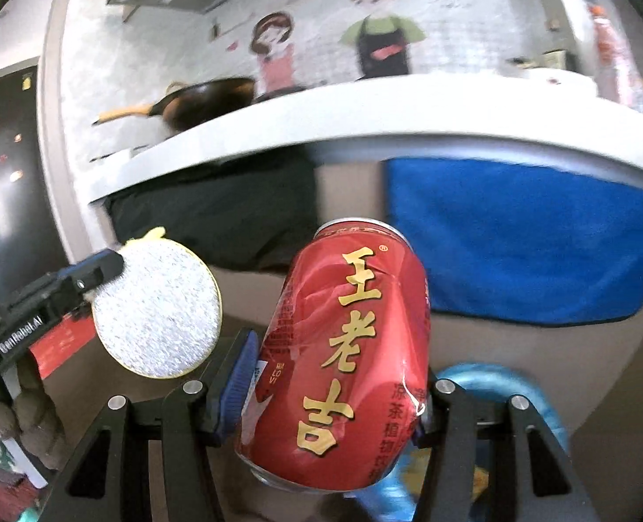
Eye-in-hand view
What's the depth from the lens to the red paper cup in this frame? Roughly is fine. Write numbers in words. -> No red paper cup visible
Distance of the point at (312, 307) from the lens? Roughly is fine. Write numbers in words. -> Four inches
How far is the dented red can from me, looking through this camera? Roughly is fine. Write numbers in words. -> Three inches
